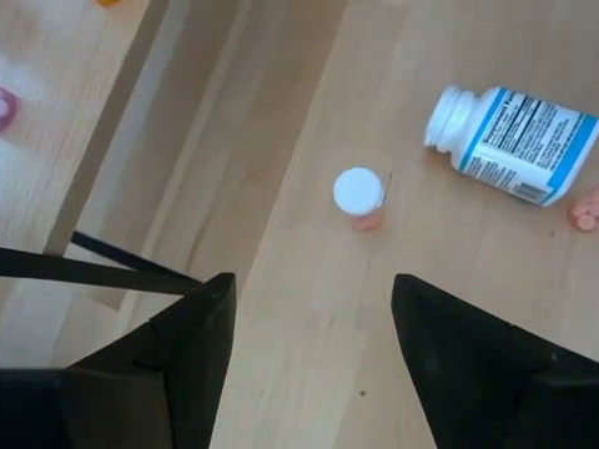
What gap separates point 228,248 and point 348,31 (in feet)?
0.63

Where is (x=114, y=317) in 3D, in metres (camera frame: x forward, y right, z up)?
(0.309, -0.147, -0.074)

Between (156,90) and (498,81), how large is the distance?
10.61 inches

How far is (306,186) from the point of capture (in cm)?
29.6

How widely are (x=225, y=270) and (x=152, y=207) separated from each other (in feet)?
0.28

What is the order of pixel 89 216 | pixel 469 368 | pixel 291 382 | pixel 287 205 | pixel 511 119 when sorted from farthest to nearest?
pixel 89 216
pixel 287 205
pixel 291 382
pixel 511 119
pixel 469 368

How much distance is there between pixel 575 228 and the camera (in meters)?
0.25

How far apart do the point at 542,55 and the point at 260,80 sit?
0.20 metres

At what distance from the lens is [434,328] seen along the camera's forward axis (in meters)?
0.08

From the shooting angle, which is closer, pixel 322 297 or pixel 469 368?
pixel 469 368

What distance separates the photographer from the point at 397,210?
0.28 m

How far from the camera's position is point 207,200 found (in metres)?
0.31

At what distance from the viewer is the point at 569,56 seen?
0.27m

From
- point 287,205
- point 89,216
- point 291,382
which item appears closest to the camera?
point 291,382

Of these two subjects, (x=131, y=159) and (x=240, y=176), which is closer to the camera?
(x=240, y=176)

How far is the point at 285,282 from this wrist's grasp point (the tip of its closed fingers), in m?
0.18

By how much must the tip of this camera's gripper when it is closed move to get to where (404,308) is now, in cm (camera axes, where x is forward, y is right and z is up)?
(-1.3, 2.1, 0.0)

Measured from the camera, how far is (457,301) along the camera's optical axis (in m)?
0.09

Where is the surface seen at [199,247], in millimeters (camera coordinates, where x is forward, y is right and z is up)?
(306, -77, -18)

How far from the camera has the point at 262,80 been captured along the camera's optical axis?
32.5cm

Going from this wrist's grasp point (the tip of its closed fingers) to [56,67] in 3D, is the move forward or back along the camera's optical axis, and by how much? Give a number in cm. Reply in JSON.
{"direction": "forward", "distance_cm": 7.4}

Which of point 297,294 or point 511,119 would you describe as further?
point 297,294

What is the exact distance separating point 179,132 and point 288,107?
95 millimetres

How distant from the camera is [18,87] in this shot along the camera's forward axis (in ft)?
0.61

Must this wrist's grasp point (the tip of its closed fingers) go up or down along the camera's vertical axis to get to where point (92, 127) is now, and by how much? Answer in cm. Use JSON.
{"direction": "up", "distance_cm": 6.2}

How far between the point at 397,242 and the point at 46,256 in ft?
0.67

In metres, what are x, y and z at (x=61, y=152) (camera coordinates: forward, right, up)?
(0.172, -0.105, 0.032)
